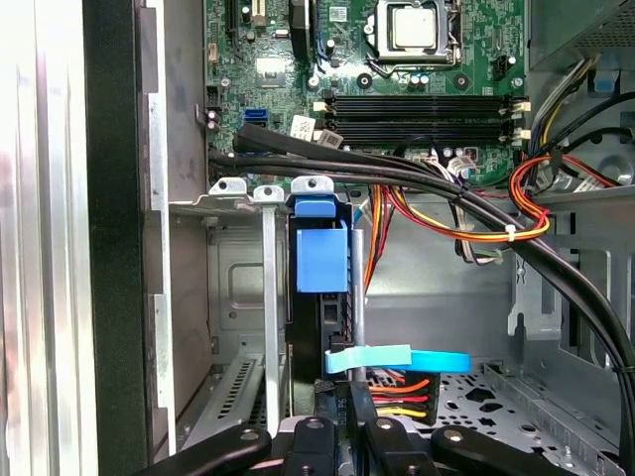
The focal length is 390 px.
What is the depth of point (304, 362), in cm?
16.6
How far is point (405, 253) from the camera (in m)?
0.318
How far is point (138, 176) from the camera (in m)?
0.142
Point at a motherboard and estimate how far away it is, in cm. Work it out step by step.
Location: (371, 73)
Opposite edges: (207, 92), (523, 92)
Apparent size = 523 - 207 = 316 px
True size ~ 24.1 cm
Distance = focal length * true size / apparent size = 390 * 24.1 / 316 = 29.7 cm
